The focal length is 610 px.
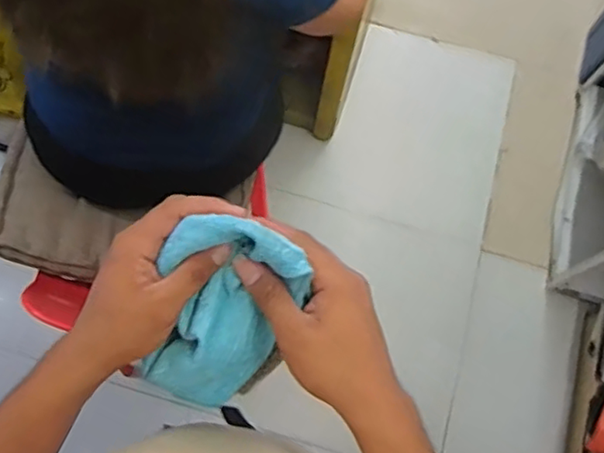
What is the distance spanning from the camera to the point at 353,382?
0.415 meters

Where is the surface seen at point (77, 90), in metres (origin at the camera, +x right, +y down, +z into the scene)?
(-0.270, -0.163, 0.718)

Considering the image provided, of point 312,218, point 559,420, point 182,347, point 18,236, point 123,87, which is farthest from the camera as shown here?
point 312,218

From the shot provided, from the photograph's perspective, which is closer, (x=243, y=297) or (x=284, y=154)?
(x=243, y=297)

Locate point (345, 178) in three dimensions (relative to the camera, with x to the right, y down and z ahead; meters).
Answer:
(0.114, -0.128, 1.668)

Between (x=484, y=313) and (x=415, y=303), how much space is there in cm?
16.7

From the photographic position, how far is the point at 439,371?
5.012 feet

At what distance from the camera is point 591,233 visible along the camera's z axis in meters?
1.564

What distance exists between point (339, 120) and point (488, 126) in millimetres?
381

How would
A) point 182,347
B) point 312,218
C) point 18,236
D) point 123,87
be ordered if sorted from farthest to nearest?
1. point 312,218
2. point 18,236
3. point 123,87
4. point 182,347

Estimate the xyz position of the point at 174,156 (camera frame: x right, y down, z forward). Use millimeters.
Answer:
(-176, -96, 828)

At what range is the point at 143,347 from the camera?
16.35 inches

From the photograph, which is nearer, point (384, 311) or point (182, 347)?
point (182, 347)

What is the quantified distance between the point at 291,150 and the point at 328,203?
17.8cm

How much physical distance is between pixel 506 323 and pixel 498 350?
75 mm

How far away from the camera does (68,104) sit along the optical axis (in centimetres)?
74.7

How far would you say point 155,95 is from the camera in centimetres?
69.4

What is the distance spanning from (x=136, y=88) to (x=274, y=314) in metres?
0.391

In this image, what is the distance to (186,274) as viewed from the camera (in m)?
0.415

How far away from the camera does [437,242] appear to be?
1605 mm

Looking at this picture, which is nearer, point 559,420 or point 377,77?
point 559,420

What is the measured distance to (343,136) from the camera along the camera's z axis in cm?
167.4

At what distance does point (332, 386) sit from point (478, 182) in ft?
4.185
